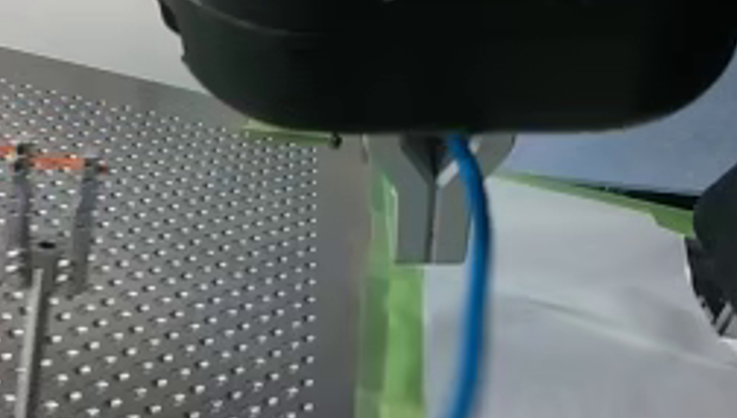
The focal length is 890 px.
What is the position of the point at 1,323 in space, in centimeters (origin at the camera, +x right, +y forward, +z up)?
(-20.0, 48.6, -6.2)

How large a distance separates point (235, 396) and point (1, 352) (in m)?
0.123

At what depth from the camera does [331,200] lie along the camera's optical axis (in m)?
0.695

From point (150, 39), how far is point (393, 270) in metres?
0.736

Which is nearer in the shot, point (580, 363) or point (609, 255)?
point (580, 363)

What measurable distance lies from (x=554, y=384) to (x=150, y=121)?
0.384m

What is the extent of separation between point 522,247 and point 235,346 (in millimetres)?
294

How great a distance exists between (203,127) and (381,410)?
1.112 ft

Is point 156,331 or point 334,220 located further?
point 334,220

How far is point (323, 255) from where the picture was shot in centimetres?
62.3

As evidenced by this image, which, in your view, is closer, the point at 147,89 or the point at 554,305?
the point at 554,305

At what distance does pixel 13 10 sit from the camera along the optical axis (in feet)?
3.964

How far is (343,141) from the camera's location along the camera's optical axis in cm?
79.2

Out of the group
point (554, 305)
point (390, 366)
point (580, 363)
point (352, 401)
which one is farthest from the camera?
point (554, 305)

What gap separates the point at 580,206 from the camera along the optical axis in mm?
827

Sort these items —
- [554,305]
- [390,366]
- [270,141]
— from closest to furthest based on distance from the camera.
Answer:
[390,366]
[554,305]
[270,141]

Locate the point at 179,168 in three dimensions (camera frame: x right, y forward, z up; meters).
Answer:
(-0.144, 0.678, 0.031)

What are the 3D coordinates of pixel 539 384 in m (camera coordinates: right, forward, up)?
(0.111, 0.577, -0.113)

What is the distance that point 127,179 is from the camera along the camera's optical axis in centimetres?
64.1

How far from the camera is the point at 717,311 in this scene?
771 millimetres

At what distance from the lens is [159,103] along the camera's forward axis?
761 millimetres

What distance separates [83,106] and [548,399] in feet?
1.413

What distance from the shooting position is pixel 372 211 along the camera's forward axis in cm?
69.7
